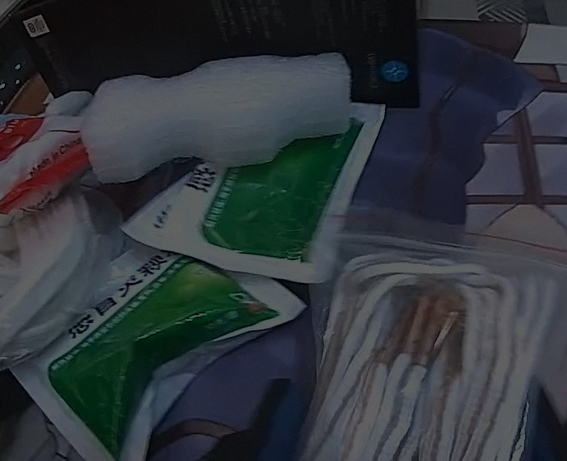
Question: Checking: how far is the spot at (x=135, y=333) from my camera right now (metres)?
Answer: 0.136 m

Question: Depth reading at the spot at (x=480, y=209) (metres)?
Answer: 0.152 m

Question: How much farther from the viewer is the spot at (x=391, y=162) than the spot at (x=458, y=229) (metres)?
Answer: 0.023 m

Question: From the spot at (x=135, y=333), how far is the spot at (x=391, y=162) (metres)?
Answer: 0.104 m

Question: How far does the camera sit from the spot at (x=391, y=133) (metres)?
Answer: 0.182 m

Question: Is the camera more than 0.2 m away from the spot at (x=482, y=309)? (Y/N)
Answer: N

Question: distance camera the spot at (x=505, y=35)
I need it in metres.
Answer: 0.208 m

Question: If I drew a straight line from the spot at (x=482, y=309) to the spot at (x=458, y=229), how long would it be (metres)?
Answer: 0.043 m

